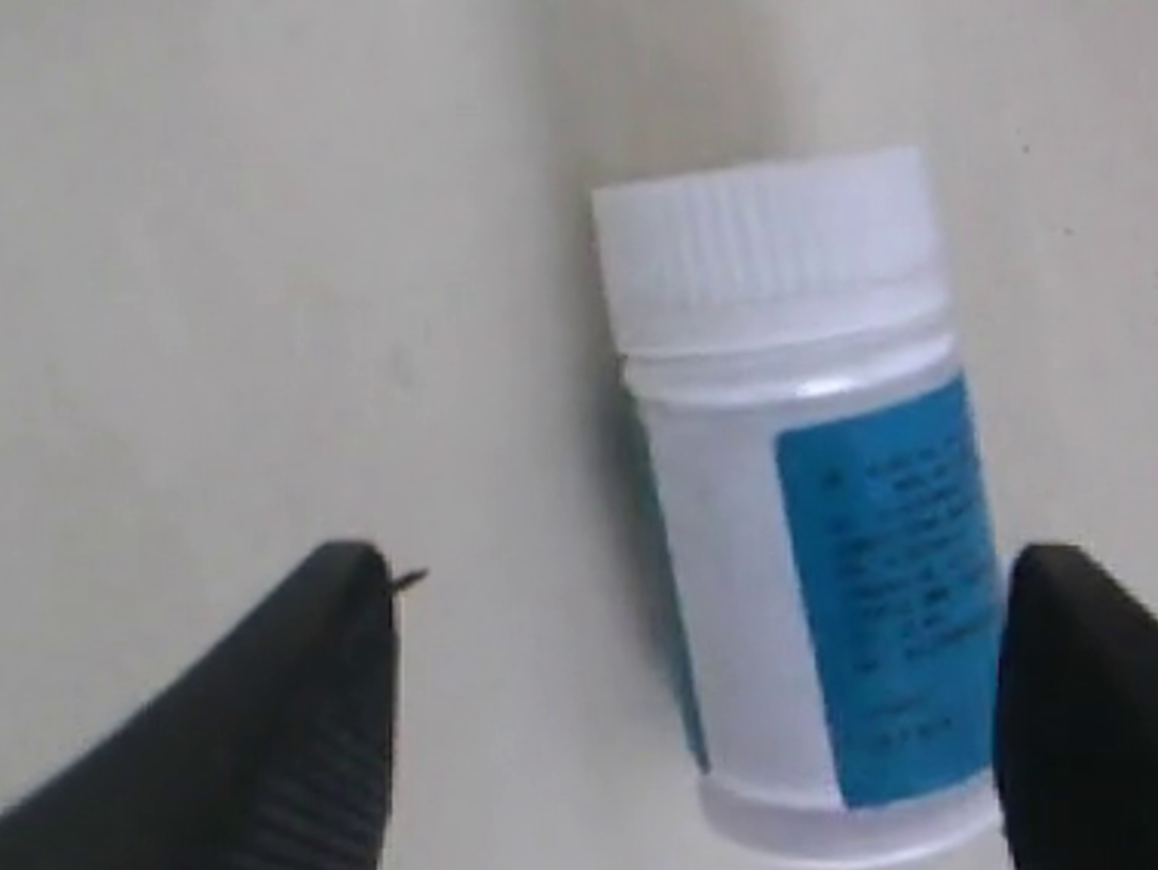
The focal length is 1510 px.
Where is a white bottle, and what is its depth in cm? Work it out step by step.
Pixel: (776, 292)
Endpoints: (756, 168), (878, 862)
Span in the image = sqrt((878 - 756)^2 + (862 - 168)^2) = 705 px
True span: about 7.3 cm
Distance from the camera = focal length * true span / span in the image = 1510 * 7.3 / 705 = 15.6 cm
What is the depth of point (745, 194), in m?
0.15
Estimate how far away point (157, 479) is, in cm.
15.2
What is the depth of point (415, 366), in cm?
16.7
